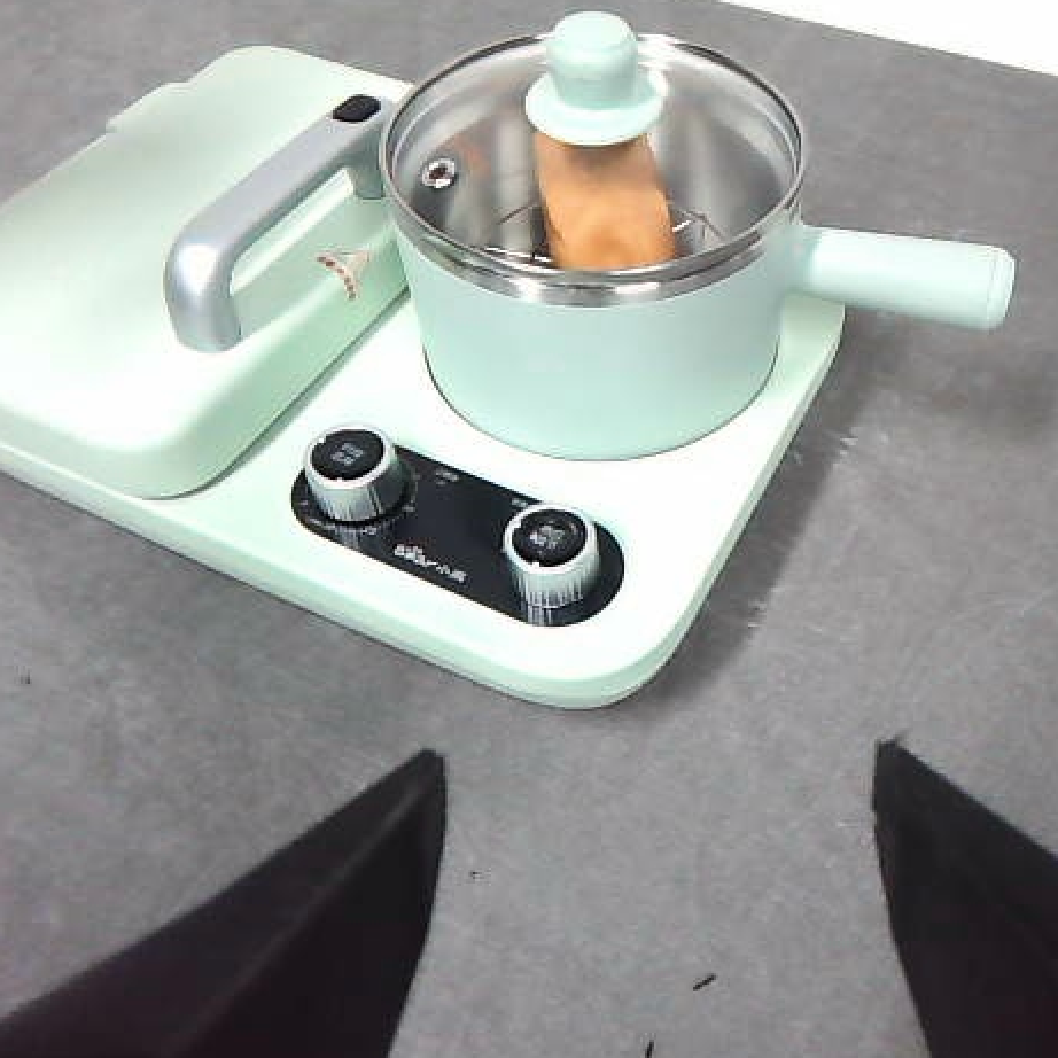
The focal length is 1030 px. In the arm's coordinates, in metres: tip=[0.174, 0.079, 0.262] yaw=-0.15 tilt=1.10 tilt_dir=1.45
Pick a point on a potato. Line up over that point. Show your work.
Potato: pixel (604, 205)
Spot straight below the gripper: below the image
Gap right in the image ≈ -0.026 m
Gap up in the image ≈ 0.285 m
Image right, in the arm's axes = (cos(yaw), sin(yaw)) = (cos(-0.15), sin(-0.15)) = (0.989, -0.149)
Image up, in the arm's axes = (-sin(yaw), cos(yaw)) = (0.149, 0.989)
Move = gap right × image right + gap up × image up = -0.026 × (0.989, -0.149) + 0.285 × (0.149, 0.989) = (0.017, 0.286) m
Goal = tip + move = (0.174, 0.079) + (0.017, 0.286) = (0.191, 0.365) m
Distance to move = √(0.017² + 0.286²) = 0.287 m
Lined up already (within 0.02 m)? 0.287 ≥ 0.02, so no
